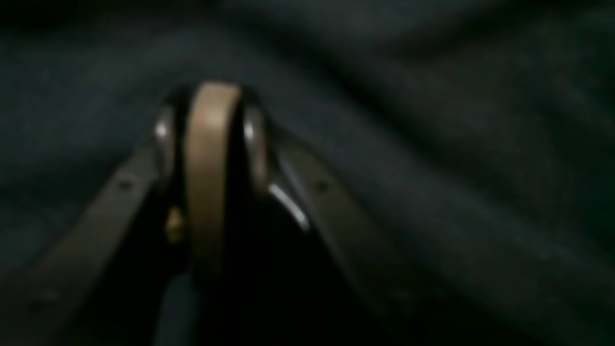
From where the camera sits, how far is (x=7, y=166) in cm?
12.3

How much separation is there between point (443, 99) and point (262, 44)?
0.056 m

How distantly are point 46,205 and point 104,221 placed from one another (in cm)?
7.3

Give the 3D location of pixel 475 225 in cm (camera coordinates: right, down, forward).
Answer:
(4.3, 1.4, 12.6)

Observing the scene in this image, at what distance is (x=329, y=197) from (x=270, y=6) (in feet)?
0.279

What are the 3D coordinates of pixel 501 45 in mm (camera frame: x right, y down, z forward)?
(57, -38, 142)

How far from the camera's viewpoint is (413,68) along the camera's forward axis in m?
0.135

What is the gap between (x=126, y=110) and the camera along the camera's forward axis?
131mm

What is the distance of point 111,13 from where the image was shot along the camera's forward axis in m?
0.138

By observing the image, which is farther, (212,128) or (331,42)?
(331,42)

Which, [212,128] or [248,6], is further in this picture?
[248,6]

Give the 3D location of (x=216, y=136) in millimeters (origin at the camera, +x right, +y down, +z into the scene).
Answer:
(-20, -8, 92)

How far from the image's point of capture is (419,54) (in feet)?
0.448

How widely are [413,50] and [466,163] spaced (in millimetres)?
36

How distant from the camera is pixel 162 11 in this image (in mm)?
140

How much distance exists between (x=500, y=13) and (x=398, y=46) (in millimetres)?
33

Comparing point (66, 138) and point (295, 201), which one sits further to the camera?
point (66, 138)

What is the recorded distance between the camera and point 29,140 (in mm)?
126

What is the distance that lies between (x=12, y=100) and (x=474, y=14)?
148 millimetres

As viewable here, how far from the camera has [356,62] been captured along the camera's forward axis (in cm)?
13.3

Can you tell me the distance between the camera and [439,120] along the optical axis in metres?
0.132
